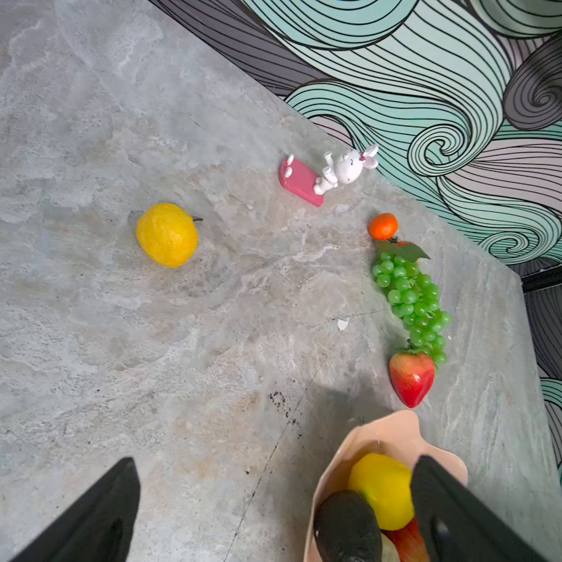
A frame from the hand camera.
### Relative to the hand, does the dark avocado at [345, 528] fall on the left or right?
right

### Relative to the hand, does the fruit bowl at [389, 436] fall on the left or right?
right

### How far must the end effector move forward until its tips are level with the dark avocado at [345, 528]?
8.1 centimeters

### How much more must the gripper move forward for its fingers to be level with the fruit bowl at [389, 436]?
18.6 centimeters

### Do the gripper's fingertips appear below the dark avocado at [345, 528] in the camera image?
no

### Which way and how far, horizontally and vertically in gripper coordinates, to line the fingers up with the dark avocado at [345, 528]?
5.7 centimeters to the right; 18.1 centimeters down

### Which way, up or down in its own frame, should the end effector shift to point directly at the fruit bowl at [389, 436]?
down

